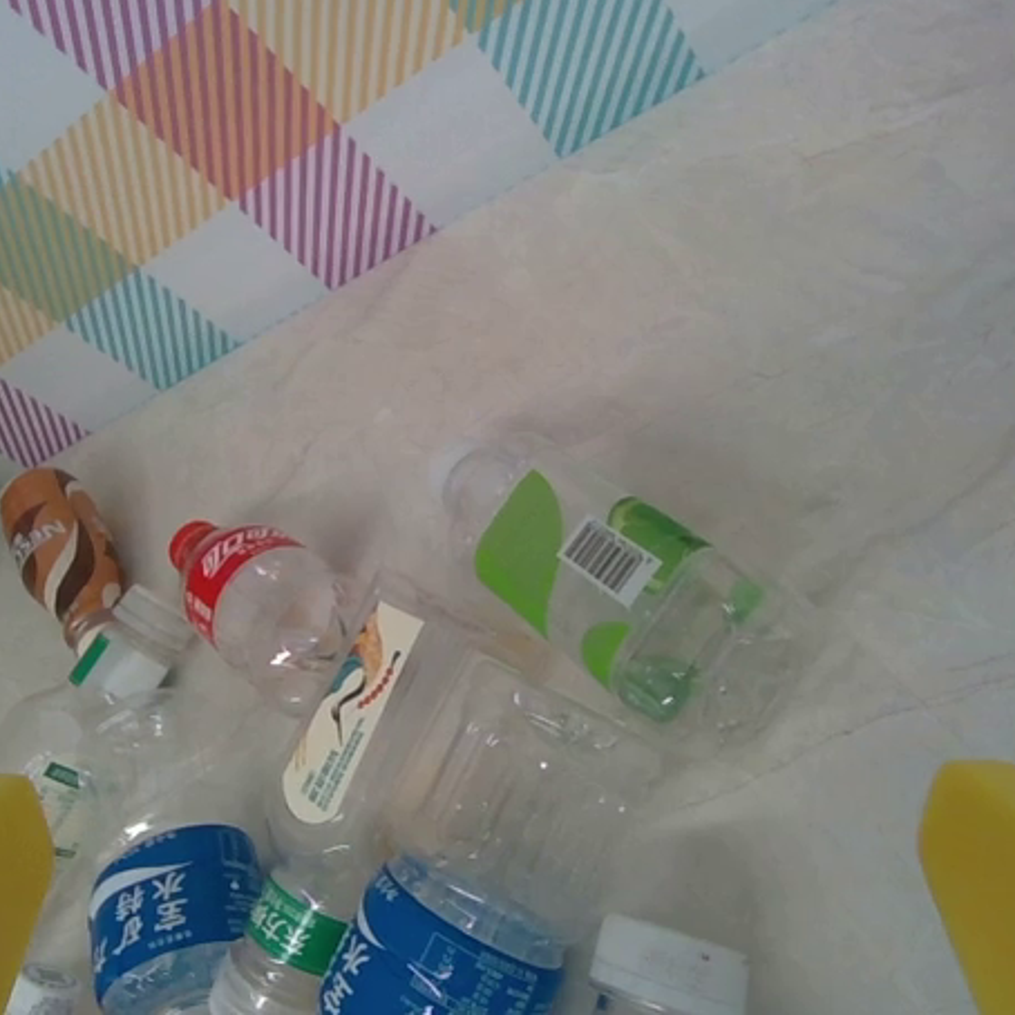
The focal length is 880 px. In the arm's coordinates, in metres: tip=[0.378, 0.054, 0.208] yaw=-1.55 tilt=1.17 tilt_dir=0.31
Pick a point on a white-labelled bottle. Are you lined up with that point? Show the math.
White-labelled bottle: pixel (613, 580)
Going straight down, the gripper lands at: (907, 986)
Gap right in the image ≈ -0.042 m
Gap up in the image ≈ 0.106 m
Image right, in the arm's axes = (cos(yaw), sin(yaw)) = (cos(-1.55), sin(-1.55)) = (0.021, -1.000)
Image up, in the arm's axes = (-sin(yaw), cos(yaw)) = (1.000, 0.021)
Move = gap right × image right + gap up × image up = -0.042 × (0.021, -1.000) + 0.106 × (1.000, 0.021) = (0.105, 0.044) m
New position = tip + move = (0.378, 0.054) + (0.105, 0.044) = (0.483, 0.098) m
Length of the move = √(0.105² + 0.044²) = 0.114 m
Lined up (within 0.02 m)? 0.114 ≥ 0.02, so no
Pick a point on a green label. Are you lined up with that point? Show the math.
Green label: pixel (289, 931)
Going straight down, the gripper lands at: (907, 986)
Gap right in the image ≈ -0.179 m
Gap up in the image ≈ 0.024 m
Image right, in the arm's axes = (cos(yaw), sin(yaw)) = (cos(-1.55), sin(-1.55)) = (0.021, -1.000)
Image up, in the arm's axes = (-sin(yaw), cos(yaw)) = (1.000, 0.021)
Move = gap right × image right + gap up × image up = -0.179 × (0.021, -1.000) + 0.024 × (1.000, 0.021) = (0.020, 0.180) m
New position = tip + move = (0.378, 0.054) + (0.020, 0.180) = (0.398, 0.234) m
Length of the move = √(0.020² + 0.180²) = 0.181 m
Lined up (within 0.02 m)? 0.181 ≥ 0.02, so no
